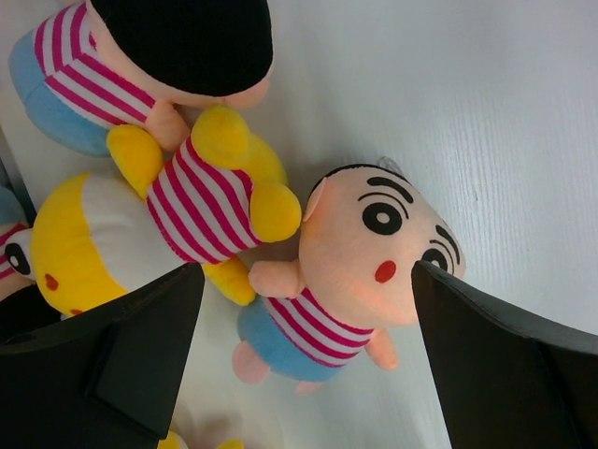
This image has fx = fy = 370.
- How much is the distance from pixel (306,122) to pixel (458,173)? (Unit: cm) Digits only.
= 12.9
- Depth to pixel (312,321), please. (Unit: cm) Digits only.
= 24.4
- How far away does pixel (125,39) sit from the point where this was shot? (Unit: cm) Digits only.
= 19.8
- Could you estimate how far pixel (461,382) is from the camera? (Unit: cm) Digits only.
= 10.2
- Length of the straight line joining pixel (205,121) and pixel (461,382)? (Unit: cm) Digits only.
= 18.1
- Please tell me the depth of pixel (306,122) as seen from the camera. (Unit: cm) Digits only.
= 28.3
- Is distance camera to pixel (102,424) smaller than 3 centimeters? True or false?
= false
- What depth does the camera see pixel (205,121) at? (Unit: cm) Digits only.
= 21.0
